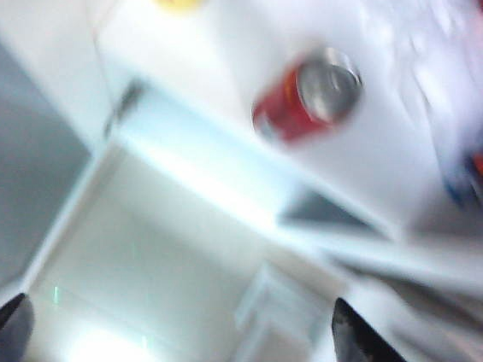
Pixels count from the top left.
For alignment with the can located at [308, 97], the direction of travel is right.
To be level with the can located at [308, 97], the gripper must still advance 21.9 cm.
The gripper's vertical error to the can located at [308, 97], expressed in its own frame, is 3.7 cm down.
